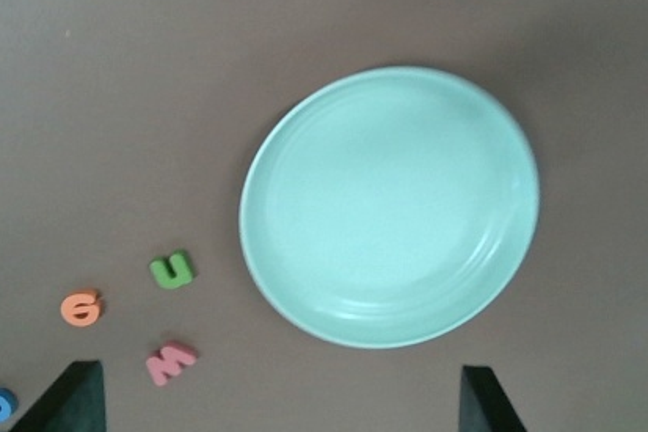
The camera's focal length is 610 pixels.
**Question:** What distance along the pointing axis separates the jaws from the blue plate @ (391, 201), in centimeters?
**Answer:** 25.4

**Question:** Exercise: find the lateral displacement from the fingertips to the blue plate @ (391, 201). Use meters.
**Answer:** right: 0.057

